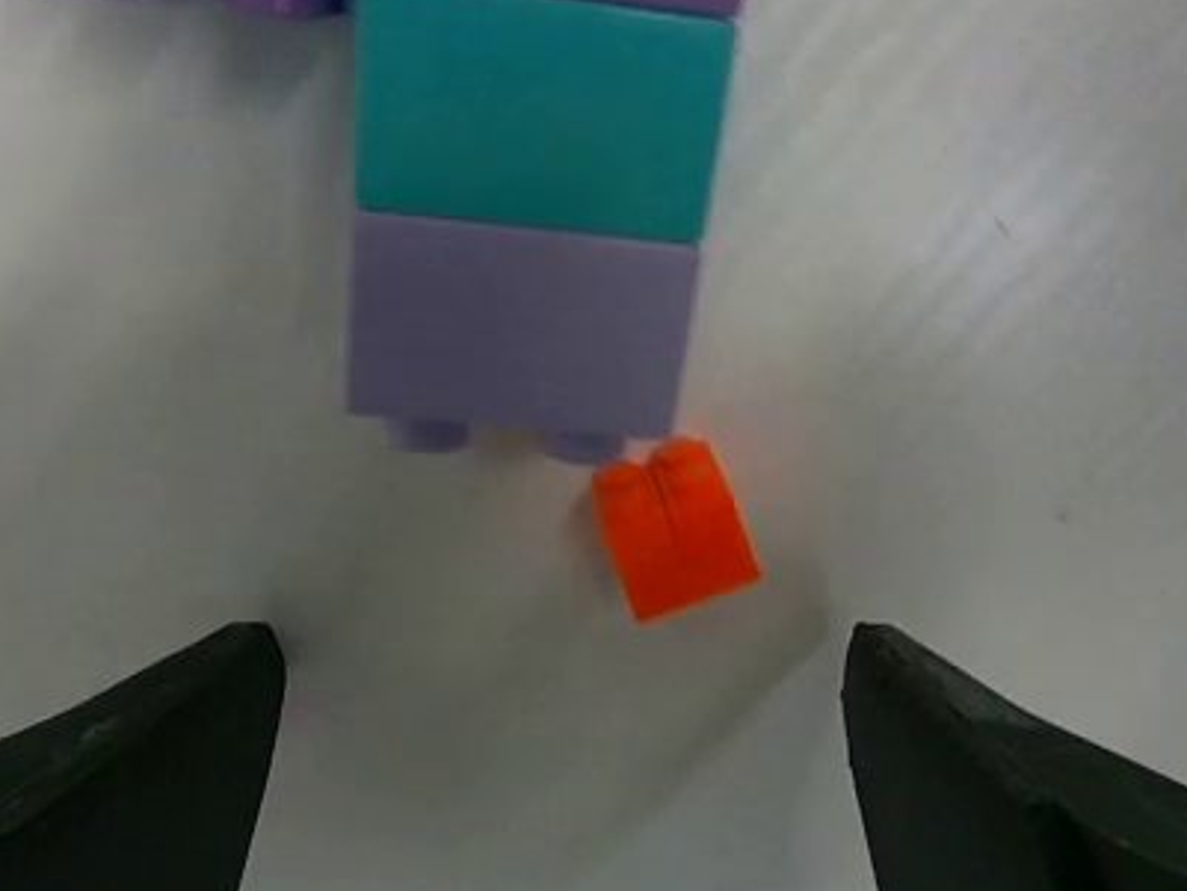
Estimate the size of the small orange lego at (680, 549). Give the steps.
Physical span ≈ 1.8 cm
Edges: (648, 463), (700, 601)
Span in pixels = √((700 − 648)² + (601 − 463)²) = 147 px
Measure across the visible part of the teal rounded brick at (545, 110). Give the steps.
Physical span ≈ 3.1 cm
Edges: (359, 91), (721, 128)
Span in pixels = √((721 − 359)² + (128 − 91)²) = 364 px
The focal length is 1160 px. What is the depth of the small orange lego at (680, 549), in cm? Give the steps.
Distance = focal length × physical span / span in pixels = 1160 × 1.8 / 147 = 14.2 cm
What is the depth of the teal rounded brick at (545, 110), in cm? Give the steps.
Distance = focal length × physical span / span in pixels = 1160 × 3.1 / 364 = 9.9 cm
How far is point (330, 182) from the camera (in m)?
0.128
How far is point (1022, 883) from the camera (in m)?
0.084
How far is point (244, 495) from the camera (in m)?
0.142
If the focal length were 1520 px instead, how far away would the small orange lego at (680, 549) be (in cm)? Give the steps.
Distance = focal length × physical span / span in pixels = 1520 × 1.8 / 147 = 18.6 cm
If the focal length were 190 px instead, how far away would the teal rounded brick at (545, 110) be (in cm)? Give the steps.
Distance = focal length × physical span / span in pixels = 190 × 3.1 / 364 = 1.6 cm
